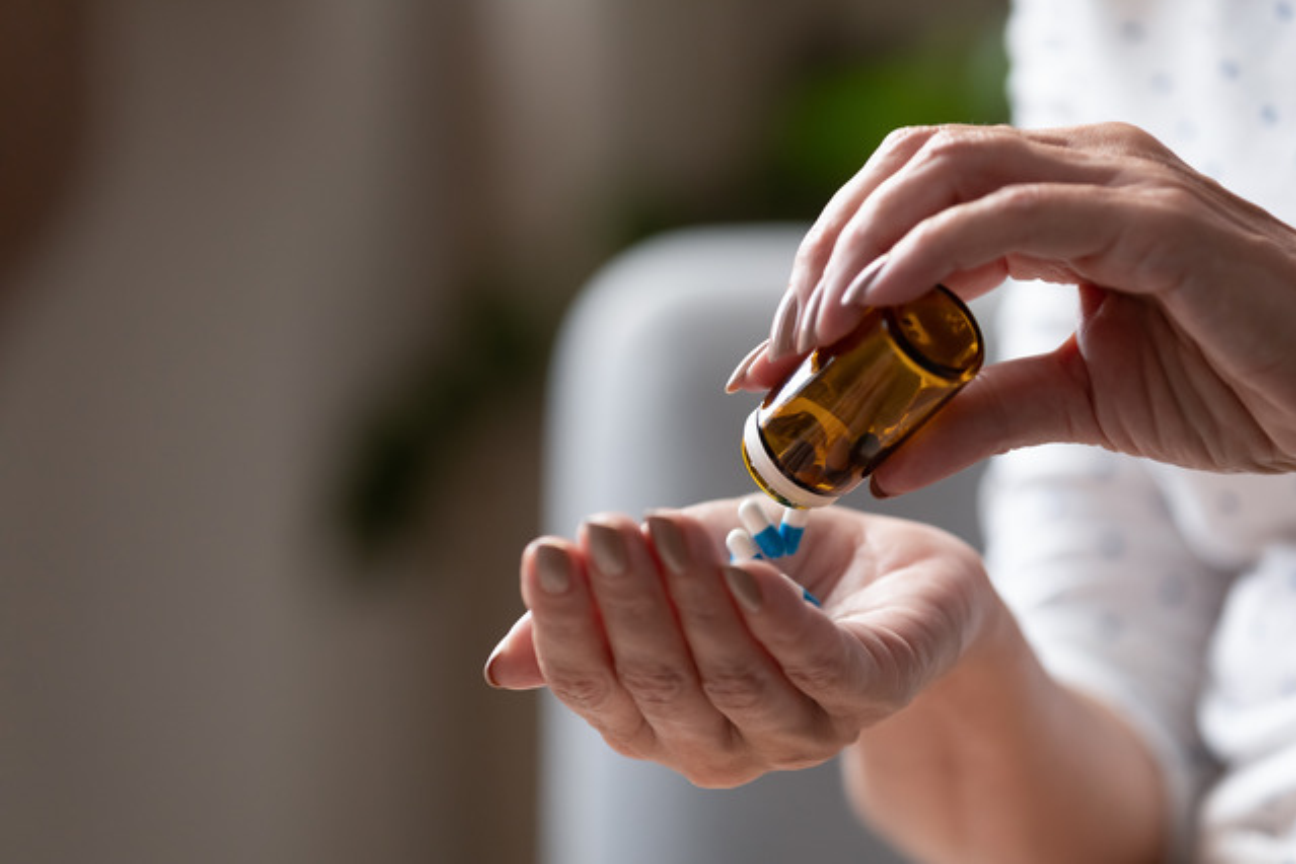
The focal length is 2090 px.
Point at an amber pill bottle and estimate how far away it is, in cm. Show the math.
Position in the image: (860, 398)
Edges: (755, 481), (968, 311)
Span in pixels = √((968 - 755)² + (481 - 311)²) = 273 px
Actual span ≈ 6.3 cm
Distance from the camera = focal length · actual span / span in pixels = 2090 · 6.3 / 273 = 48.2 cm
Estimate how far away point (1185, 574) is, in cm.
71.6
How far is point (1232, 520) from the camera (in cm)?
65.5
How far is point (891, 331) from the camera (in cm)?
46.6
